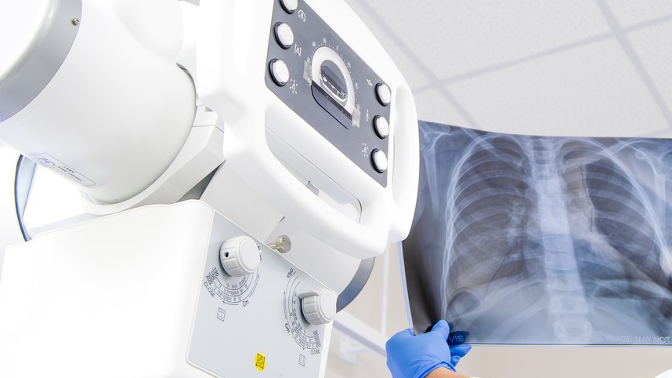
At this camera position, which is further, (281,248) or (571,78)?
(571,78)

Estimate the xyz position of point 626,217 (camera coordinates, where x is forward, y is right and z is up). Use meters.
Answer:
(1.44, 0.47, -0.05)

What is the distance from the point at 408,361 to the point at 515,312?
0.24 m

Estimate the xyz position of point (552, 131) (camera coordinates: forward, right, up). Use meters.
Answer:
(3.20, 0.77, 0.21)

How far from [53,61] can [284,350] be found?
0.25 m

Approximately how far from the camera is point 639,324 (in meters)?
1.29

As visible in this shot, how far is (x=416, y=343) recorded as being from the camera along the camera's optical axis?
43.8 inches

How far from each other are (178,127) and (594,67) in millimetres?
2407

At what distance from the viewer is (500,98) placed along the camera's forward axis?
304cm

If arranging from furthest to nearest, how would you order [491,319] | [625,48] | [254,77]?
1. [625,48]
2. [491,319]
3. [254,77]

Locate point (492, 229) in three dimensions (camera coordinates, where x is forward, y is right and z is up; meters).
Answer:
(1.35, 0.24, -0.06)

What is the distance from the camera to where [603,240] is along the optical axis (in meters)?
1.41

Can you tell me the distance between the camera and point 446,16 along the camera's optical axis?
2.69 meters

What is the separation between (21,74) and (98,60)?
0.05 metres

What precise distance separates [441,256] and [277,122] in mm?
678

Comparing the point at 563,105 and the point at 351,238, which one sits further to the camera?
the point at 563,105

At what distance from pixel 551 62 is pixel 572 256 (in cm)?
159

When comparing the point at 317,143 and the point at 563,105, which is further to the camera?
the point at 563,105

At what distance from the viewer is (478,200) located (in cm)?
135

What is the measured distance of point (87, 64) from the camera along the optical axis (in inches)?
23.8

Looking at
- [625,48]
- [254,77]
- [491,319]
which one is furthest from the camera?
[625,48]

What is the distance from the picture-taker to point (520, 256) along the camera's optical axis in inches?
53.3

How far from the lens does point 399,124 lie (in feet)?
2.53
